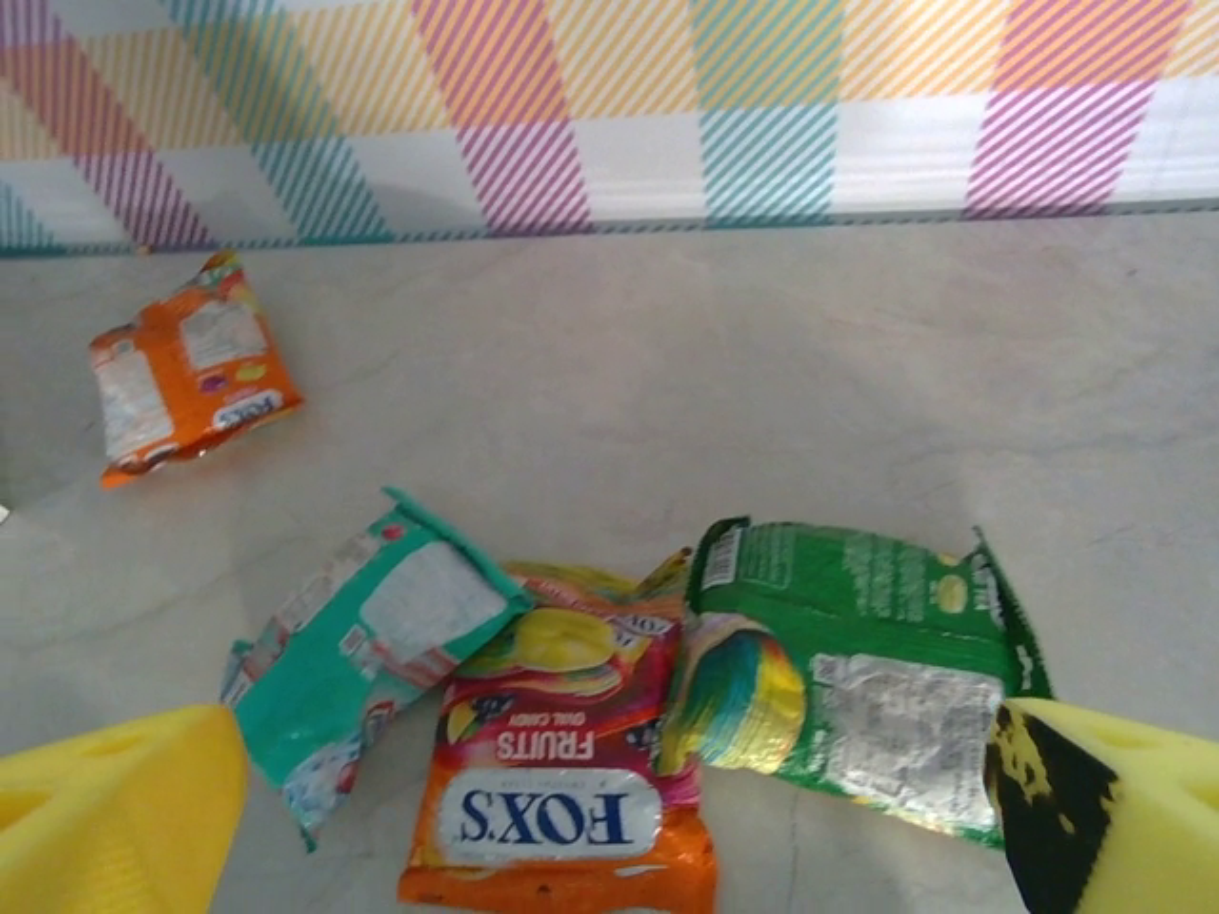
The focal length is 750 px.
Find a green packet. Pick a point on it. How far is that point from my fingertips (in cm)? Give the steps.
Where the fingertips would meet: at (612, 741), depth ~ 9.3 cm
Green packet: at (867, 667), depth ~ 30.7 cm
Ahead = object depth - fingertip depth = 30.7 - 9.3 = 21.4 cm
Right of the fingertips ~ 10.9 cm
Down from the fingertips ~ 5.1 cm
Straight-line distance = sqrt(ahead**2 + right**2 + down**2) = sqrt(21.4**2 + 10.9**2 + 5.1**2) = 24.6 cm
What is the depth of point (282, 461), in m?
0.48
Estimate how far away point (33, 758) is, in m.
0.08
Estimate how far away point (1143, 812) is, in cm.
6.6
